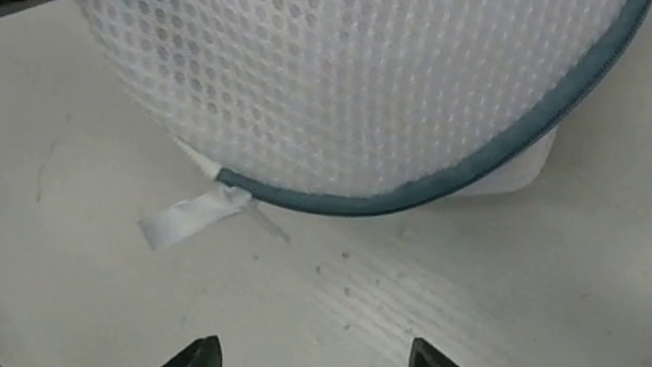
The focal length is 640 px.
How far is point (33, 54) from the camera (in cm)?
42.3
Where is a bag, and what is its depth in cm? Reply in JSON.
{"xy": [385, 10], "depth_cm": 14.3}
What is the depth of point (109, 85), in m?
0.380
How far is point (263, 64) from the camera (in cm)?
14.8
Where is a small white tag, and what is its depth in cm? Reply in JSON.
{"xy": [190, 211], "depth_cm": 17.8}
